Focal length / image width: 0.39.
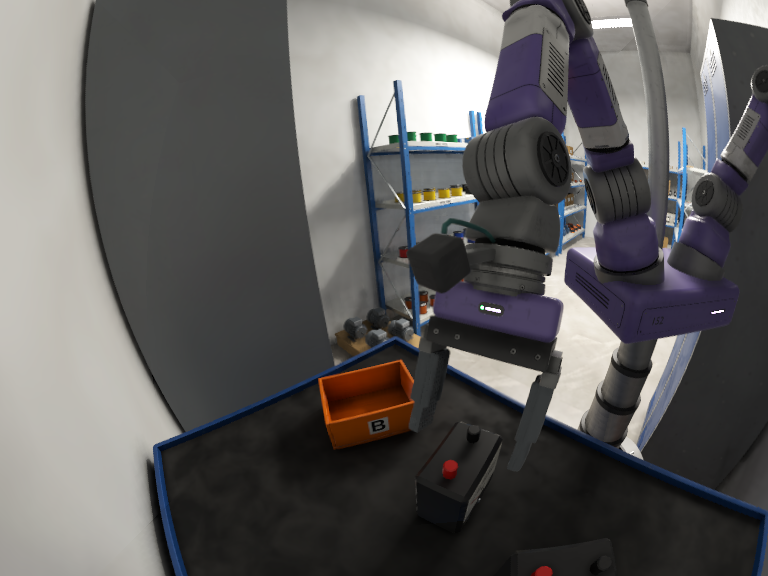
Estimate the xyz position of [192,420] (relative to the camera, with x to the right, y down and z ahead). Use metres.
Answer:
(-0.463, 0.321, 0.581)

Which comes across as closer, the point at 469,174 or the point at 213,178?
the point at 469,174

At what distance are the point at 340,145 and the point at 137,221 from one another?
69.36 inches

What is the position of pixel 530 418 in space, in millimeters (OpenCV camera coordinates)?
(105, 93, 185)

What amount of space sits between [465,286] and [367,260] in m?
2.16

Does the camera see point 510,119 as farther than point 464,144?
No

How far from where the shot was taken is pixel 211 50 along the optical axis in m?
0.41

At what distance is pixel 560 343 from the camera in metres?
1.99

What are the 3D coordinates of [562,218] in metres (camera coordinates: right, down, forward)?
(2.537, -0.988, 3.708)

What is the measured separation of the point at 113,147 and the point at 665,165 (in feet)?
3.58

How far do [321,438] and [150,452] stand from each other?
0.950 feet

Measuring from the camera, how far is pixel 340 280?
224.5 cm

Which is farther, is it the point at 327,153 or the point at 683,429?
the point at 327,153

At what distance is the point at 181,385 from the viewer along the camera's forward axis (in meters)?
0.55

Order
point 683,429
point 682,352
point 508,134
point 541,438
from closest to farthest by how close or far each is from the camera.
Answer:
point 508,134 < point 541,438 < point 683,429 < point 682,352

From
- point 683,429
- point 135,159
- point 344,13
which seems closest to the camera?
point 135,159

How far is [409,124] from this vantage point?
2261mm

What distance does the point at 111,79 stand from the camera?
0.30 meters

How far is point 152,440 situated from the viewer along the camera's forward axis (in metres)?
0.35

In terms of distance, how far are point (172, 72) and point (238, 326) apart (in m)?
0.57

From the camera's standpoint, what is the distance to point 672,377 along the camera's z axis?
809 mm

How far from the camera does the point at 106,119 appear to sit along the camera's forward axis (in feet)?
1.08

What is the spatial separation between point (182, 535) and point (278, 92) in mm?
771
